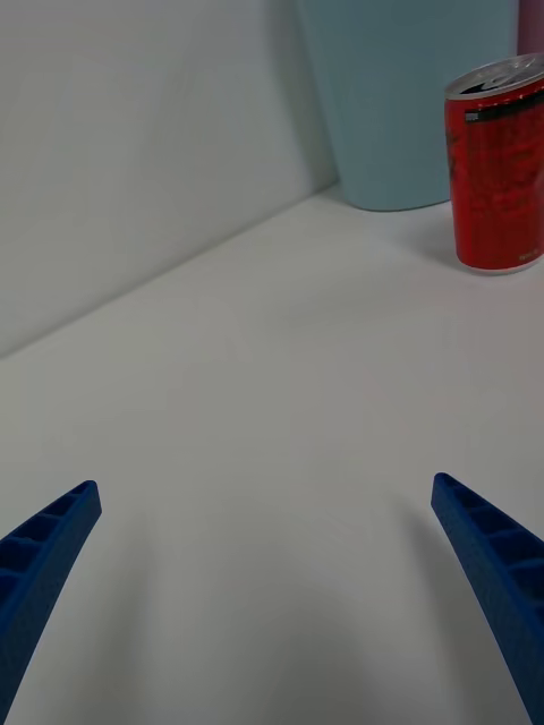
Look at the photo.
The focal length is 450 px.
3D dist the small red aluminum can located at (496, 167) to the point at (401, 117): 13.0 cm
